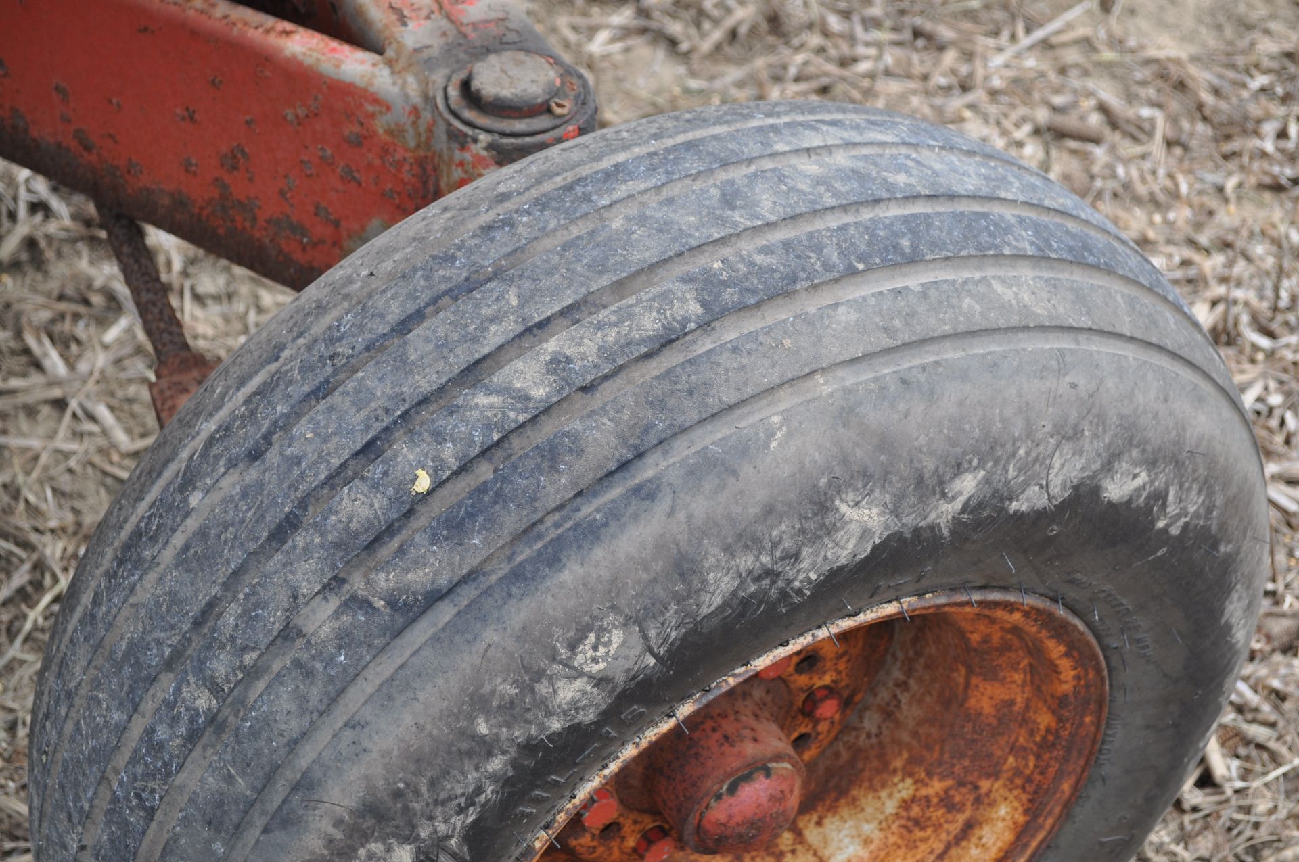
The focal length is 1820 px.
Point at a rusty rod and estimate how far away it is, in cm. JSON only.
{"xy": [145, 284], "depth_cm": 130.1}
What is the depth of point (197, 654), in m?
0.86
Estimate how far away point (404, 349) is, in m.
0.89
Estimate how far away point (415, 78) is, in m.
1.08
